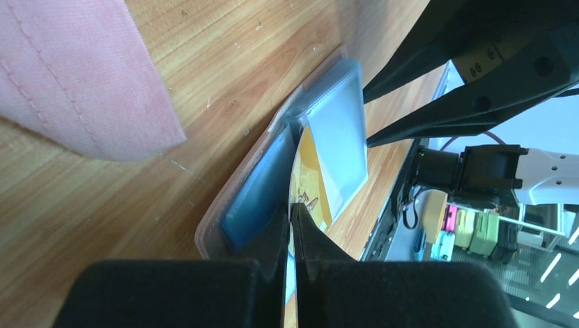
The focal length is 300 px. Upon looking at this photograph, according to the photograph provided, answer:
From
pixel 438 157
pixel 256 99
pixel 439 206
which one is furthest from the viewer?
pixel 439 206

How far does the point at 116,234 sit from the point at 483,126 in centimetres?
21.2

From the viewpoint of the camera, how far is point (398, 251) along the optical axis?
0.555m

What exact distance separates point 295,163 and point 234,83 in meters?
0.048

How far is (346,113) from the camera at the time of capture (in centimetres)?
17.9

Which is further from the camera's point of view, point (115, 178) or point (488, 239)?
point (488, 239)

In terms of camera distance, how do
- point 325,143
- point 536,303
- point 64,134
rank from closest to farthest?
point 64,134
point 325,143
point 536,303

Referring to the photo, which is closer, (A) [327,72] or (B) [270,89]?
(B) [270,89]

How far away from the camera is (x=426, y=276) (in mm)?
32

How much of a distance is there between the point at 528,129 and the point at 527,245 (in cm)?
410.1

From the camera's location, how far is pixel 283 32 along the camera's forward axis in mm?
143

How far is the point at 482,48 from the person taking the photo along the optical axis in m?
0.174

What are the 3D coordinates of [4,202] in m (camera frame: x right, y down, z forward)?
(-0.066, 0.009, 0.070)

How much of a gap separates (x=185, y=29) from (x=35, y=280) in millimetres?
84

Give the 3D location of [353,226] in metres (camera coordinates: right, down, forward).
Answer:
(0.065, 0.064, 0.304)

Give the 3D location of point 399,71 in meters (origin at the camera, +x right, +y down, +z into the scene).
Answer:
(0.068, -0.057, 0.185)

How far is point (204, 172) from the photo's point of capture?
0.394 ft

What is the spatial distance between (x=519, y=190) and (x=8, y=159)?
46.5 cm

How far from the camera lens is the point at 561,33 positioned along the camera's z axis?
11.3 cm

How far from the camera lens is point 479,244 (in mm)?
3760

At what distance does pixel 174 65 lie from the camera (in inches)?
3.91

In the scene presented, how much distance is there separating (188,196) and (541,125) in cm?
79.9

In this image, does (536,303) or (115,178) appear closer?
(115,178)
